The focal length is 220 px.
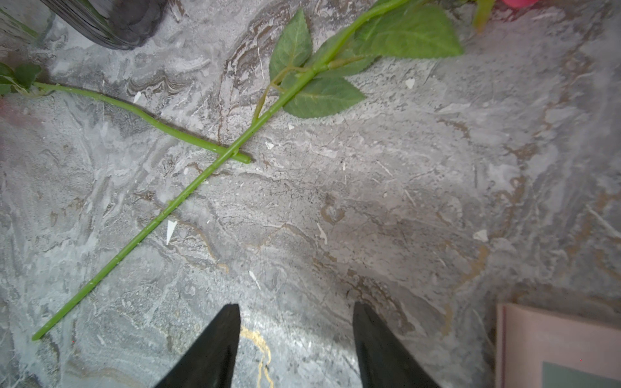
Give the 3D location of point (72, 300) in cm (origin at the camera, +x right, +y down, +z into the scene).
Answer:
(-20.7, 9.4, 19.9)

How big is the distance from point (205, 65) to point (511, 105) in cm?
21.8

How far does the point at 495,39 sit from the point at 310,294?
17.2cm

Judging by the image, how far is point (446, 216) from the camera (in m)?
0.117

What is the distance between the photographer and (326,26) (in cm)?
15.7

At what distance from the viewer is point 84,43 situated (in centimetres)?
26.7

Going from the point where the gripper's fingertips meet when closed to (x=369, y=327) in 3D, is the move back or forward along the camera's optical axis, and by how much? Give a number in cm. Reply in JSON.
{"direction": "back", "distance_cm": 1.9}

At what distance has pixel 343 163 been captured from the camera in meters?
0.140

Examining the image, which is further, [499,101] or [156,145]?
[156,145]

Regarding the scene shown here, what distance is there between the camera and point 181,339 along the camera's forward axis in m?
0.163

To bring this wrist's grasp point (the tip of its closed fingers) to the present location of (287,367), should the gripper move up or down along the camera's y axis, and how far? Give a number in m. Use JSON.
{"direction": "down", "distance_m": 0.051}

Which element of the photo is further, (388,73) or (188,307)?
(188,307)

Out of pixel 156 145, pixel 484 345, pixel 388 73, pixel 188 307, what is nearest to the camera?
pixel 484 345

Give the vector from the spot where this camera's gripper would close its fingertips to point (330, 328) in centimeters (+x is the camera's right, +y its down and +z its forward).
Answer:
(1.9, 2.5, 3.4)

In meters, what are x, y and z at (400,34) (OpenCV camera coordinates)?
(0.044, -0.063, 0.093)

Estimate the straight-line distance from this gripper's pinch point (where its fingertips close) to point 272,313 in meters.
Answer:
0.055

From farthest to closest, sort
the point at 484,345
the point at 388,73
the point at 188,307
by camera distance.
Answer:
the point at 188,307 > the point at 388,73 > the point at 484,345

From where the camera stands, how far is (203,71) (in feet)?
0.629

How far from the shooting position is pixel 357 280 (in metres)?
0.128

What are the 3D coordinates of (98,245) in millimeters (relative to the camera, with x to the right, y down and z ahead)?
(-191, 49, 207)

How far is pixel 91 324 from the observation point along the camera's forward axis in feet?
0.645

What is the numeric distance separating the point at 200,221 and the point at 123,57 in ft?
0.673

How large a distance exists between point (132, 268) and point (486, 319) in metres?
0.251

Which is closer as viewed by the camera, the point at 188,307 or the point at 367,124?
the point at 367,124

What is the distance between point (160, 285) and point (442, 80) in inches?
9.47

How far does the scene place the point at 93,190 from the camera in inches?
8.72
